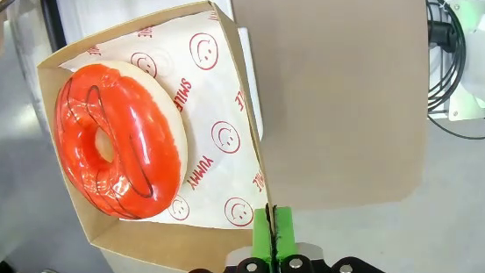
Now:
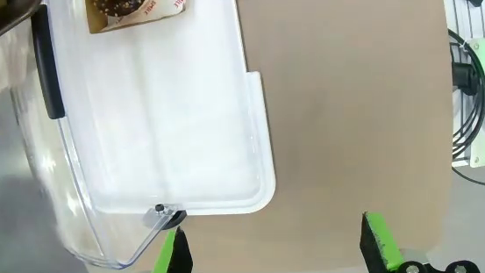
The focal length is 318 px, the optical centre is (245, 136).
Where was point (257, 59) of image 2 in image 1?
[244, 16]
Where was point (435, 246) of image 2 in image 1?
[412, 191]
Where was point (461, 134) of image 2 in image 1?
[440, 88]
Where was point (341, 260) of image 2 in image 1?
[324, 201]
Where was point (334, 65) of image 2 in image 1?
[316, 22]
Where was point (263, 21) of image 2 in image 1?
out of view
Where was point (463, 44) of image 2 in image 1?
[443, 4]
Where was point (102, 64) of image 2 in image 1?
[99, 25]
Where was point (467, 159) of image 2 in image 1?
[446, 112]
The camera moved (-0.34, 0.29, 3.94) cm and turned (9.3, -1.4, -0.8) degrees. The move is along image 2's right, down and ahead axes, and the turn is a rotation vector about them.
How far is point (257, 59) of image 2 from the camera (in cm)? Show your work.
In image 1: (244, 16)
Lens distortion: too large to triangulate
Estimated depth ≈ 37.7 cm
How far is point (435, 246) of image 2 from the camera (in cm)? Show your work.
In image 1: (412, 191)
Lens distortion: too large to triangulate
Estimated depth ≈ 41.0 cm
